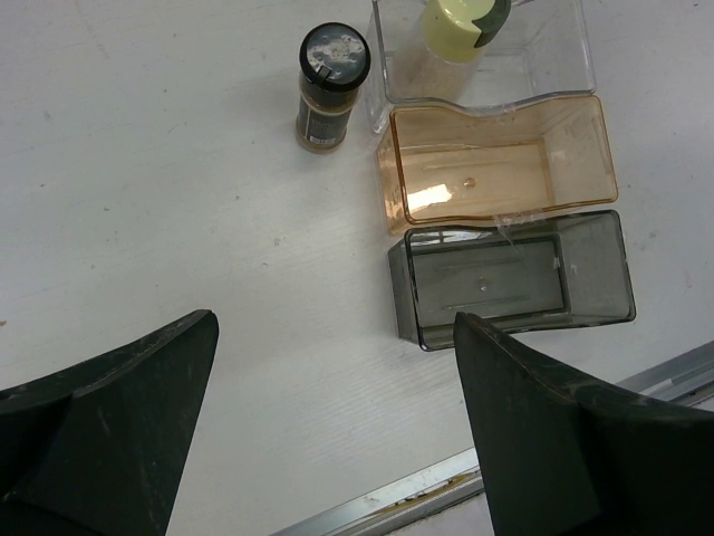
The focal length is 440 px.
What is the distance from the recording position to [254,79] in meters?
0.346

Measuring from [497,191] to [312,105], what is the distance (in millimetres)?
178

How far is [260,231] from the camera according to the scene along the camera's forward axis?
1.101 feet

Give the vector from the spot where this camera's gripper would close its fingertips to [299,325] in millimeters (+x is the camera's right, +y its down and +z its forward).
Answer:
(-32, 24, 184)

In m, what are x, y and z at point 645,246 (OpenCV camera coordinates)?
(0.264, -0.023, 0.385)

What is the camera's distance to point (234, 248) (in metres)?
0.331

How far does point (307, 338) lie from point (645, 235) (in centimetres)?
31.2

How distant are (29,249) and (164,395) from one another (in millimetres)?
274

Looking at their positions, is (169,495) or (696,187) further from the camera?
(696,187)

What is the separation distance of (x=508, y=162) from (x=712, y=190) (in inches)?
8.02

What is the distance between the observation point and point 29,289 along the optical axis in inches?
12.09

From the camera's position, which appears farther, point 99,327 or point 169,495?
point 99,327

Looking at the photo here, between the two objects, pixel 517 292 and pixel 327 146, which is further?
pixel 517 292

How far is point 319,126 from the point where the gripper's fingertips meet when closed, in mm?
193

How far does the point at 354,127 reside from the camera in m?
0.354

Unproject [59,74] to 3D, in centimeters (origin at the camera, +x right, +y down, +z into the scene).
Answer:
(-21.6, -14.8, 32.4)

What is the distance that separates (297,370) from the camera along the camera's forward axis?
33.0 cm

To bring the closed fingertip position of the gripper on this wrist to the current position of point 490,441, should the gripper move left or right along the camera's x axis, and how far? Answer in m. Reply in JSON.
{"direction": "right", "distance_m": 0.042}

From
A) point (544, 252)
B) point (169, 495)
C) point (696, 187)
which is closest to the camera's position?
point (169, 495)

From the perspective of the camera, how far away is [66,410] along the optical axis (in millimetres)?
73

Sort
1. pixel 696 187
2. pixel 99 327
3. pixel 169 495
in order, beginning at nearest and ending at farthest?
pixel 169 495 < pixel 99 327 < pixel 696 187

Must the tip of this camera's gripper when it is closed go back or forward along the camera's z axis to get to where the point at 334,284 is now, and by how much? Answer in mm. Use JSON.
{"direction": "forward", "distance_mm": 191}

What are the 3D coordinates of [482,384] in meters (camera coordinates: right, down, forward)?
(0.037, 0.031, 0.119)

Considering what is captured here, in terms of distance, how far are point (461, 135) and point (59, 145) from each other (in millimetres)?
305

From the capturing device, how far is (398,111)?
292mm

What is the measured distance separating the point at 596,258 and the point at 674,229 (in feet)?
0.407

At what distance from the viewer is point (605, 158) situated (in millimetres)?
314
